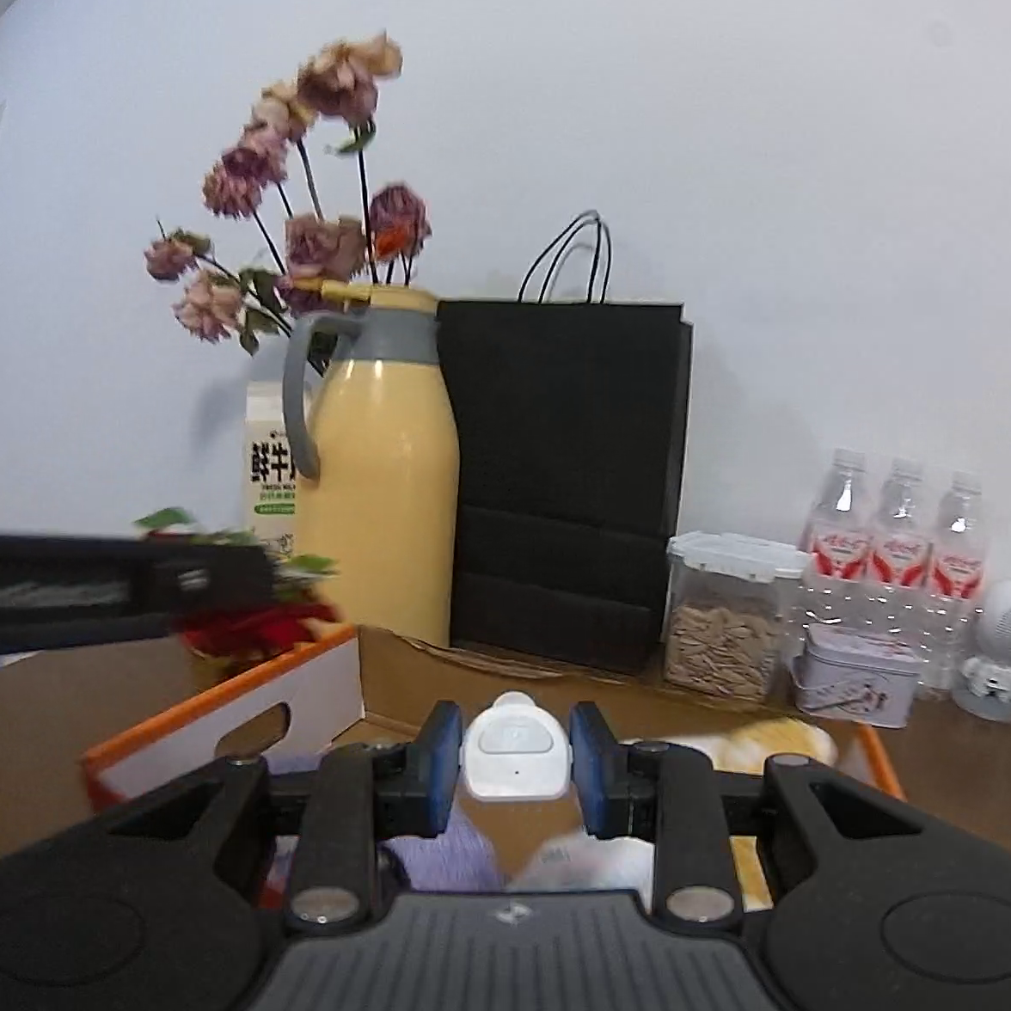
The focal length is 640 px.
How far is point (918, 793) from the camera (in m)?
0.36
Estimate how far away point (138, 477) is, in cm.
92.1
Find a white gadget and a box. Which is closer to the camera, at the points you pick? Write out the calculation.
White gadget: at (514, 758), depth ≈ 12.5 cm
Box: at (213, 735), depth ≈ 28.3 cm
Compare the depths: 12.5 < 28.3
Closer to the camera: white gadget
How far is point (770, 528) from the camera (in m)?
0.60
